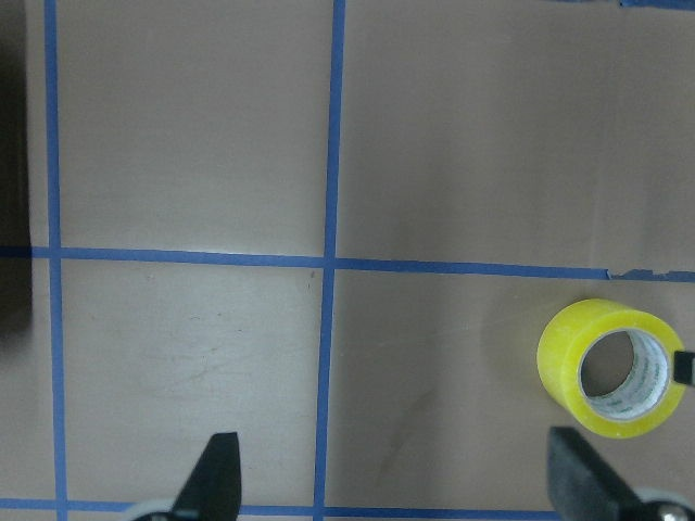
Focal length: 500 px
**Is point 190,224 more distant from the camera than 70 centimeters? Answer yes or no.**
No.

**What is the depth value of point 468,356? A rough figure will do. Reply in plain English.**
47 centimeters from the camera.

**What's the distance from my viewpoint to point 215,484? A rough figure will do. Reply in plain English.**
It's roughly 12 centimeters from the lens.

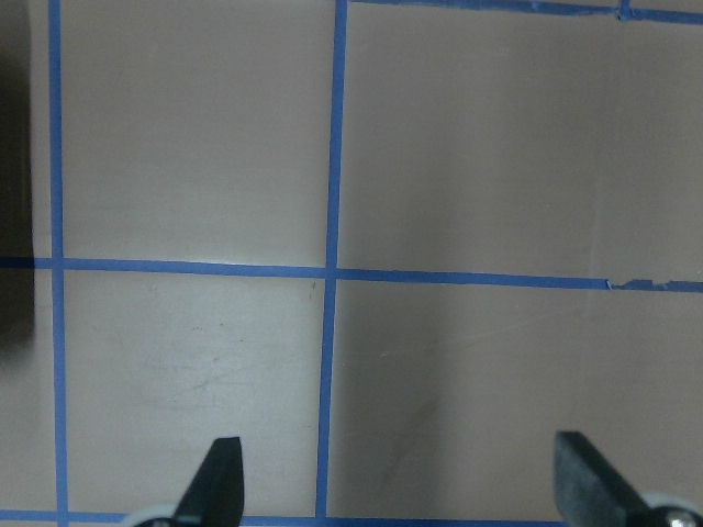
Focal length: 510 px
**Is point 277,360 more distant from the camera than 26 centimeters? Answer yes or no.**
Yes.

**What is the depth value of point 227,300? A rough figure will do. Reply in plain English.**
45 centimeters from the camera.

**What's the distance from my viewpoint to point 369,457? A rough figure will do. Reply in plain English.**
It's roughly 48 centimeters from the lens.

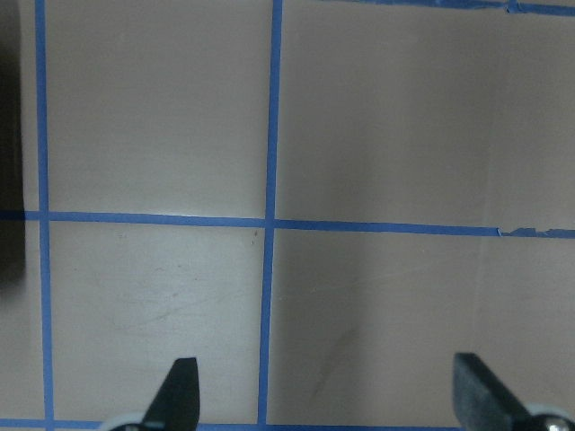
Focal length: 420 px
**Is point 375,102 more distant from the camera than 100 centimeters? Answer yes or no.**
No.

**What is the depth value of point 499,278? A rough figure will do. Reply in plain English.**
47 centimeters from the camera.

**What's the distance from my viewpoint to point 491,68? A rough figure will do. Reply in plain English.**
It's roughly 44 centimeters from the lens.

